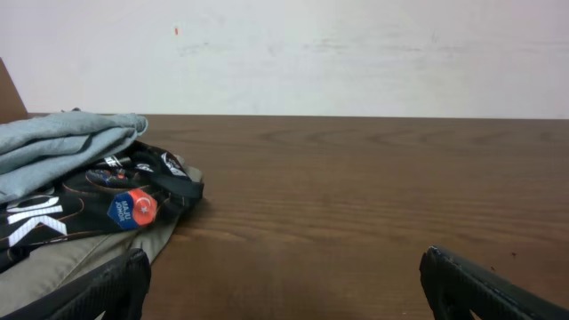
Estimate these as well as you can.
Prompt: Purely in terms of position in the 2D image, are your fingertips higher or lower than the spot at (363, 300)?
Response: higher

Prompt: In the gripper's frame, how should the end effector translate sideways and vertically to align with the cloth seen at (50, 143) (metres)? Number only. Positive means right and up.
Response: (-0.204, -0.023)

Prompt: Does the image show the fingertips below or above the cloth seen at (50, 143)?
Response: below

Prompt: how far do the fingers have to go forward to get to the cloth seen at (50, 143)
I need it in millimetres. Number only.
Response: 156

